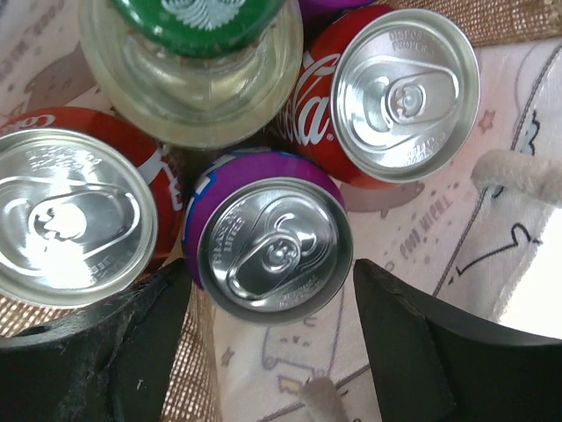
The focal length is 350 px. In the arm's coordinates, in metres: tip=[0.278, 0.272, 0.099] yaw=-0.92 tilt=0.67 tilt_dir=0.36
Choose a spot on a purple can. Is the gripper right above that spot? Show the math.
Purple can: pixel (273, 243)
Spot straight below the gripper: (272, 260)
Offset right in the picture ≈ -0.006 m
Offset up in the picture ≈ 0.017 m
Picture right, in the arm's axes = (cos(yaw), sin(yaw)) = (cos(-0.92), sin(-0.92)) = (0.606, -0.796)
Picture up, in the arm's axes = (-sin(yaw), cos(yaw)) = (0.796, 0.606)
Move = offset right × picture right + offset up × picture up = -0.006 × (0.606, -0.796) + 0.017 × (0.796, 0.606) = (0.010, 0.015) m
Goal = tip + move = (0.278, 0.272) + (0.010, 0.015) = (0.288, 0.287) m
Distance to move = √(0.010² + 0.015²) = 0.018 m
Lined up (within 0.02 m)? 0.018 < 0.02, so yes
